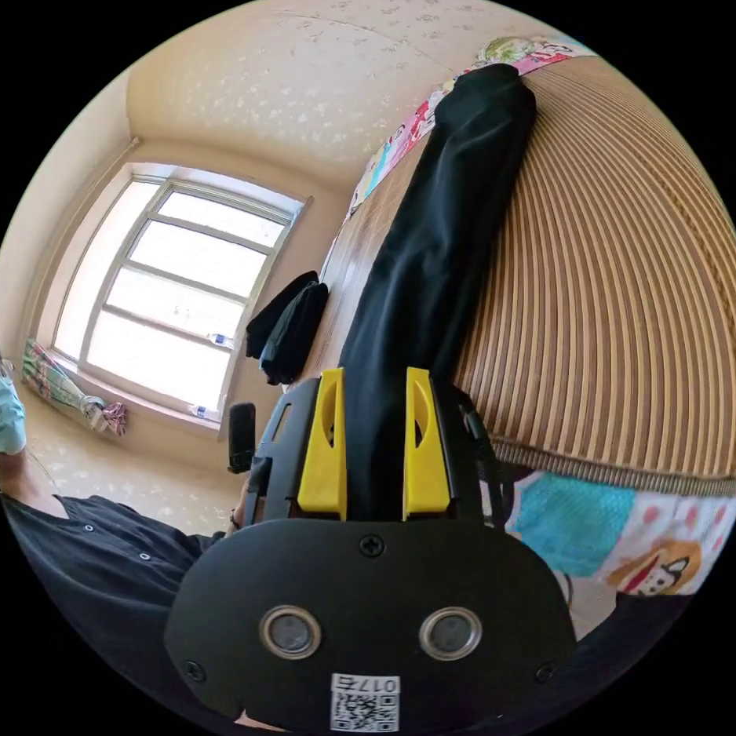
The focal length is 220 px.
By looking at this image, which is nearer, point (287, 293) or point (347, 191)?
point (287, 293)

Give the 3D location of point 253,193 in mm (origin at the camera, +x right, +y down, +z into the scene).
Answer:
(-961, -1492, 1378)

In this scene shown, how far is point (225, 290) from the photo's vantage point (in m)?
1.39

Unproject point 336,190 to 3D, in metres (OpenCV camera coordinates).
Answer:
(-0.276, -1.569, 1.573)

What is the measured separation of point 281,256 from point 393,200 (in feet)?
4.06

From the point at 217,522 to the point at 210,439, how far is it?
0.59 m

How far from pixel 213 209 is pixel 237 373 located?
1514 millimetres

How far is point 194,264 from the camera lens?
129.2 centimetres

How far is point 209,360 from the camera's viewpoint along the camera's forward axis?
4.472 ft

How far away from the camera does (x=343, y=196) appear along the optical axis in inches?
62.99

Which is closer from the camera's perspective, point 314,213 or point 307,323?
point 307,323

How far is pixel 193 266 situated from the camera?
129.1 centimetres

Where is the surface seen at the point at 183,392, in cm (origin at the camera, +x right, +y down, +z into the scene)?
(-135.3, 16.6, 126.5)

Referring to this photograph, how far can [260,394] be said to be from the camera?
1397 millimetres

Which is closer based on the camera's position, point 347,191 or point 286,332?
point 286,332

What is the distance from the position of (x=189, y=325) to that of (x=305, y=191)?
1.41 metres

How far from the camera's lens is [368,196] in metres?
0.79

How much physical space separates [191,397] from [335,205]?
190.6cm

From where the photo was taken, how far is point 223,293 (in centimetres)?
138.4

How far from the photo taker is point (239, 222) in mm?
1471

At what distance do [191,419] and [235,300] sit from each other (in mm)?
907
